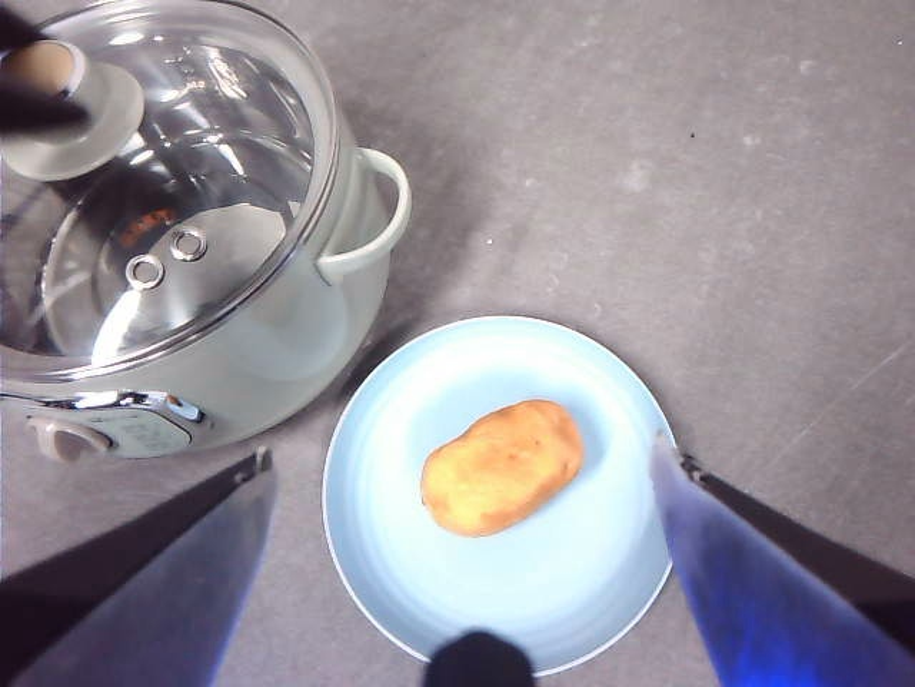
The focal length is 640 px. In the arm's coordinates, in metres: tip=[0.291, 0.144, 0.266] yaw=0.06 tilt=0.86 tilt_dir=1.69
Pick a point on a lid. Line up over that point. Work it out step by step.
Lid: at (147, 218)
Spot straight below the gripper: (493, 600)
Offset right in the picture ≈ -0.234 m
Offset up in the picture ≈ 0.240 m
Picture right, in the arm's axes = (cos(yaw), sin(yaw)) = (cos(0.06), sin(0.06)) = (0.998, 0.060)
Picture up, in the arm's axes = (-sin(yaw), cos(yaw)) = (-0.060, 0.998)
Move = offset right · picture right + offset up · picture up = -0.234 · (0.998, 0.060) + 0.240 · (-0.060, 0.998) = (-0.248, 0.225) m
Target = tip + move = (0.291, 0.144) + (-0.248, 0.225) = (0.043, 0.369) m
Length of the move = √((-0.248)² + 0.225²) = 0.335 m
Lined up to begin with (within 0.02 m)? 0.335 ≥ 0.02, so no
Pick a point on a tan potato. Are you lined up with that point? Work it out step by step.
Tan potato: at (516, 457)
Spot straight below the gripper: (493, 600)
Offset right in the picture ≈ 0.014 m
Offset up in the picture ≈ 0.063 m
Picture right, in the arm's axes = (cos(yaw), sin(yaw)) = (cos(0.06), sin(0.06)) = (0.998, 0.060)
Picture up, in the arm's axes = (-sin(yaw), cos(yaw)) = (-0.060, 0.998)
Move = offset right · picture right + offset up · picture up = 0.014 · (0.998, 0.060) + 0.063 · (-0.060, 0.998) = (0.010, 0.064) m
Target = tip + move = (0.291, 0.144) + (0.010, 0.064) = (0.301, 0.208) m
Length of the move = √(0.010² + 0.064²) = 0.065 m
Lined up (within 0.02 m)? 0.065 ≥ 0.02, so no
